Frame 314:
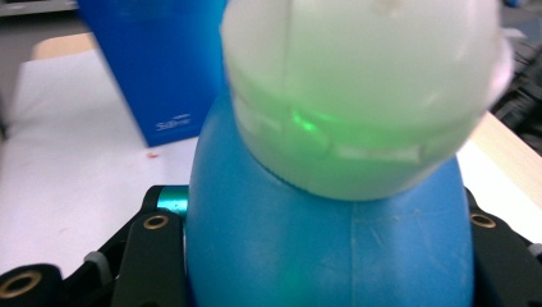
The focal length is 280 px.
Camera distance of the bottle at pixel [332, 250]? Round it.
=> 6 cm
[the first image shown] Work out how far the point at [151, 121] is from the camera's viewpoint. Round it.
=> 27 cm
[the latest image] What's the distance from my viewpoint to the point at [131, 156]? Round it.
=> 30 cm
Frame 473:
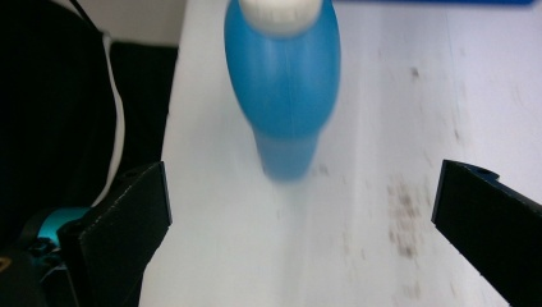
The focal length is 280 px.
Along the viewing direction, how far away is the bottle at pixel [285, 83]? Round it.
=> 12 cm
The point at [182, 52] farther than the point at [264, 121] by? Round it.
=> 18 cm
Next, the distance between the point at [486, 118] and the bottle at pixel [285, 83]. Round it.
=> 26 cm
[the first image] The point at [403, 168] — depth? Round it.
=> 6 cm
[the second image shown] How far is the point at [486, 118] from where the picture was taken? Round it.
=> 28 cm
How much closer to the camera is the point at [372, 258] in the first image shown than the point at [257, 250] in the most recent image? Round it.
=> 19 cm
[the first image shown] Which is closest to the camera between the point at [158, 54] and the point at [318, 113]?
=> the point at [318, 113]
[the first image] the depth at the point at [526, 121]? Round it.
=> 108 cm
